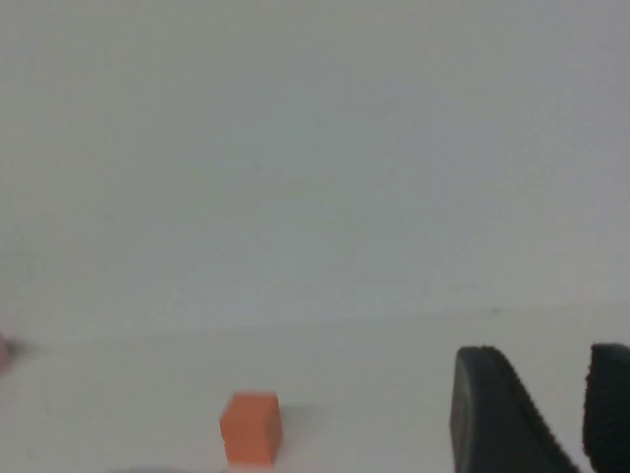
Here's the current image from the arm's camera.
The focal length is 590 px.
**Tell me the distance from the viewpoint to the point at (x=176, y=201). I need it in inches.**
22.9 in from the camera.

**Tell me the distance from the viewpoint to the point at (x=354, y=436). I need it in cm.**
45.1 cm from the camera.

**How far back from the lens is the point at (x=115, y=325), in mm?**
I'd say 637 mm.

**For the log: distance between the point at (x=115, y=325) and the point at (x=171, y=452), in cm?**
About 21.8 cm apart.

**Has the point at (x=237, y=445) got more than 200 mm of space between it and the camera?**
Yes

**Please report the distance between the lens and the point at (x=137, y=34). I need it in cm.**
Roughly 52.8 cm from the viewpoint.

